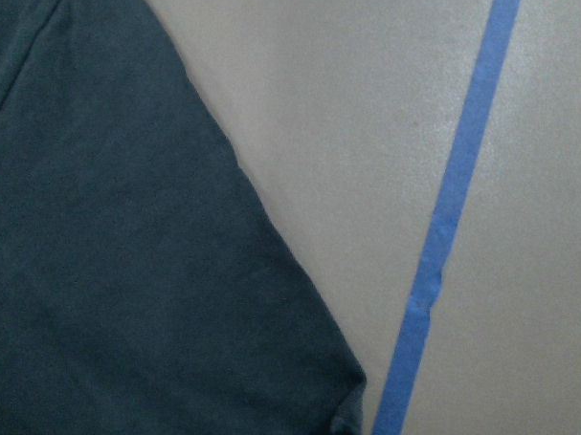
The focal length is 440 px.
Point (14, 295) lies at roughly 18.1 cm from the camera.
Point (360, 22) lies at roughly 18.2 cm from the camera.
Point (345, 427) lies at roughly 15.8 cm from the camera.
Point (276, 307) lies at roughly 16.9 cm from the camera.
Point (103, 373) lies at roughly 17.3 cm from the camera.
